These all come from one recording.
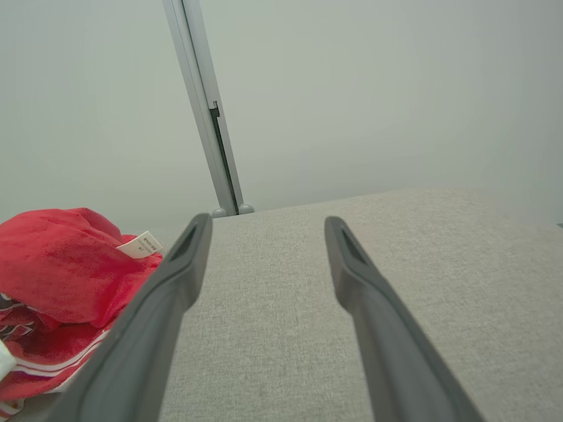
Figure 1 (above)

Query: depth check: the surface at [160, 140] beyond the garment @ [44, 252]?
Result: Yes
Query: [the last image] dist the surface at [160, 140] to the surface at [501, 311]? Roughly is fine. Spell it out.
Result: Sixty-six centimetres
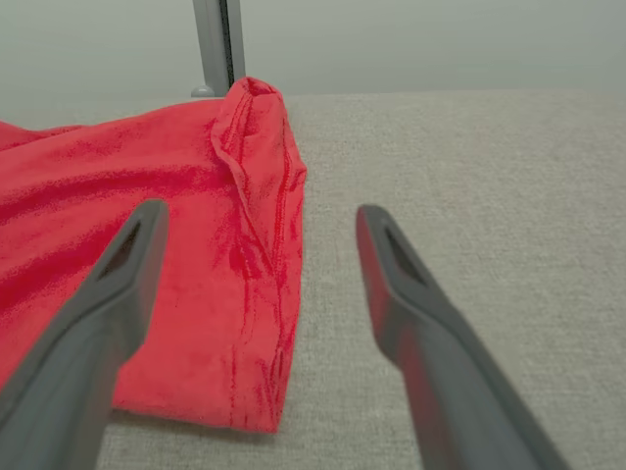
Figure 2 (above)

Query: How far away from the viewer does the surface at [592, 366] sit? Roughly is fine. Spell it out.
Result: Twenty-one centimetres
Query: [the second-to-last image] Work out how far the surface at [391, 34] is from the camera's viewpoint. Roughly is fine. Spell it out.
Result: Fifty-six centimetres
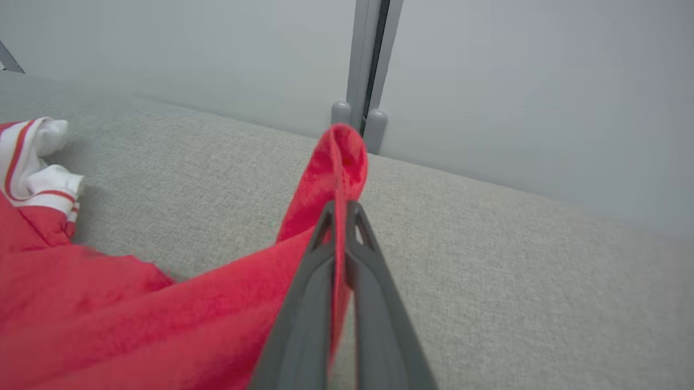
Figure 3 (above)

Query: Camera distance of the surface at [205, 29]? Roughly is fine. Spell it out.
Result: Forty-seven centimetres
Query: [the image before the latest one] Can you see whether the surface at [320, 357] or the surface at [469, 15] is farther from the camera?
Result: The surface at [469, 15]
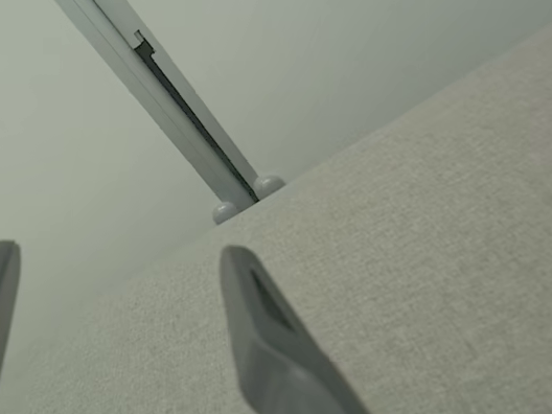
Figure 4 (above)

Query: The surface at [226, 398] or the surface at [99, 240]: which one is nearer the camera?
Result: The surface at [226, 398]
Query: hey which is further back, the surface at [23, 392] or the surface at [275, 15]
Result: The surface at [275, 15]
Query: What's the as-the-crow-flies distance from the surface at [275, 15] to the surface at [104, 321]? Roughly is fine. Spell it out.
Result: Forty-one centimetres
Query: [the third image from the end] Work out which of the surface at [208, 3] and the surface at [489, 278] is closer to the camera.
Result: The surface at [489, 278]
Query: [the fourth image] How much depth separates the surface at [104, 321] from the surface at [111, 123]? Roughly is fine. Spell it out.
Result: Twenty-five centimetres
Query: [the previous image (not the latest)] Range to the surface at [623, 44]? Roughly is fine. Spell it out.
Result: Thirty-three centimetres
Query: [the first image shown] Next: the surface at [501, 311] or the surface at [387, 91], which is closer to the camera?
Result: The surface at [501, 311]
